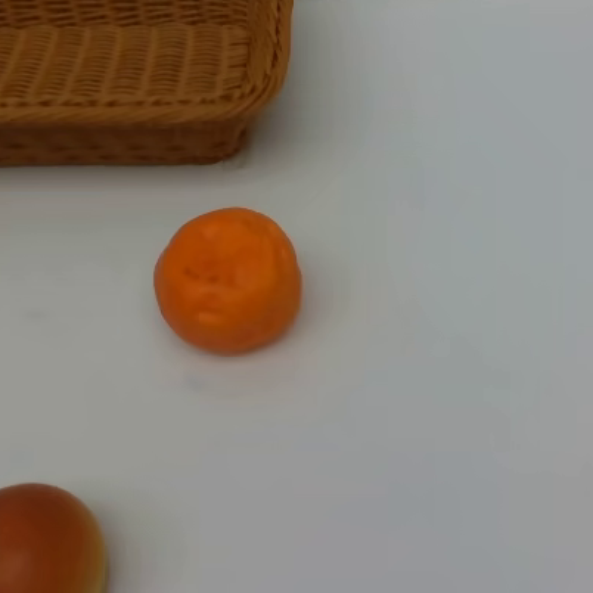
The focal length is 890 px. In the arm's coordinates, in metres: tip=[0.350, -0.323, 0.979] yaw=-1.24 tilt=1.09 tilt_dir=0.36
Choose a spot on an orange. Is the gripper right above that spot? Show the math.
Orange: pixel (227, 279)
Spot straight below the gripper: below the picture
Error right in the picture ≈ -0.047 m
Error up in the picture ≈ 0.202 m
Picture right, in the arm's axes = (cos(yaw), sin(yaw)) = (cos(-1.24), sin(-1.24)) = (0.325, -0.946)
Picture up, in the arm's axes = (-sin(yaw), cos(yaw)) = (0.946, 0.325)
Move = error right × picture right + error up × picture up = -0.047 × (0.325, -0.946) + 0.202 × (0.946, 0.325) = (0.176, 0.110) m
Target = tip + move = (0.350, -0.323) + (0.176, 0.110) = (0.526, -0.213) m
Length of the move = √(0.176² + 0.110²) = 0.208 m
Lined up (within 0.02 m)? 0.208 ≥ 0.02, so no
